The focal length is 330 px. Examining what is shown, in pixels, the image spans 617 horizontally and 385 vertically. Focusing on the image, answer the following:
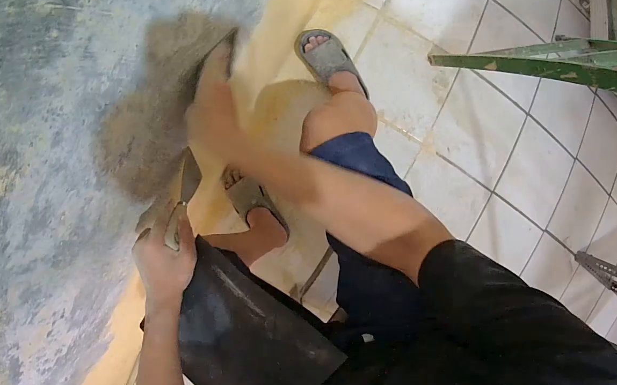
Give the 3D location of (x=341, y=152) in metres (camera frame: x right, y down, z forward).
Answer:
(0.043, -0.052, 0.427)

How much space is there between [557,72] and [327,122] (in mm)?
440

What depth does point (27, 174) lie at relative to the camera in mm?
198

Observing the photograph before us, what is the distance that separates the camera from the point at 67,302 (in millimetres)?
359

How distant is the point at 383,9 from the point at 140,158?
867 mm

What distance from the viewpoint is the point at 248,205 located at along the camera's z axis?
35.61 inches

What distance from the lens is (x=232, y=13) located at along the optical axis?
1.380ft

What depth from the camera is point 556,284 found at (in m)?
0.994

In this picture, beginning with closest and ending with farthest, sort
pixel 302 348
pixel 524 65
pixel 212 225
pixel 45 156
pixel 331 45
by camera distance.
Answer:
1. pixel 45 156
2. pixel 302 348
3. pixel 524 65
4. pixel 331 45
5. pixel 212 225

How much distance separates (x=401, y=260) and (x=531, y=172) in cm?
92.1

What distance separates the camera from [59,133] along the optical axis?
21.9cm

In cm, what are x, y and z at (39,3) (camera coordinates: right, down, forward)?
(-16.6, -11.9, 12.9)

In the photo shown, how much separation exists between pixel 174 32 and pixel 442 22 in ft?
2.969

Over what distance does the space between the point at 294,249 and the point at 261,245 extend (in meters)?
0.197

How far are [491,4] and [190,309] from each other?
48.57 inches

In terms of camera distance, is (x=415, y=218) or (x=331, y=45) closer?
(x=415, y=218)

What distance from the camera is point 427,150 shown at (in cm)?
96.2

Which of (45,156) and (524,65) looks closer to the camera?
(45,156)

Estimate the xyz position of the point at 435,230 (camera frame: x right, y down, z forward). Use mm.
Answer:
(141, 42, 346)

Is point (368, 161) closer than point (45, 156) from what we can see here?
No

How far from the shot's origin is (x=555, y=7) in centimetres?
85.6

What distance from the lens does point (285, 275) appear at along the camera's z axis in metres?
1.029

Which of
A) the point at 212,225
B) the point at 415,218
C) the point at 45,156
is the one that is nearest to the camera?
the point at 45,156
